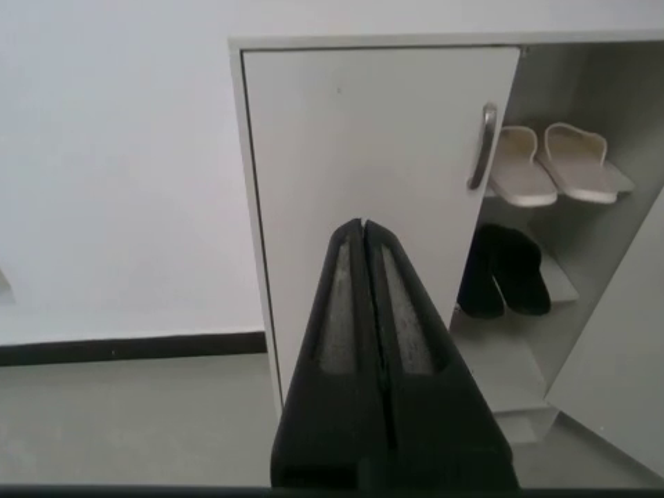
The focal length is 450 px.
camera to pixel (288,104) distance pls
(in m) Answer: 0.395 metres.
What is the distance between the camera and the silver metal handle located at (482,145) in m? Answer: 0.436 metres.
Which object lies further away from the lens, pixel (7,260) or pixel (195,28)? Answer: Pixel (7,260).
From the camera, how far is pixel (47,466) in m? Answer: 0.834 metres.
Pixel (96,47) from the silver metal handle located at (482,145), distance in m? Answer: 0.532 metres.
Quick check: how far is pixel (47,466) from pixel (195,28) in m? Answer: 0.828 metres.
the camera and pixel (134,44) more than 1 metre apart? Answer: No.
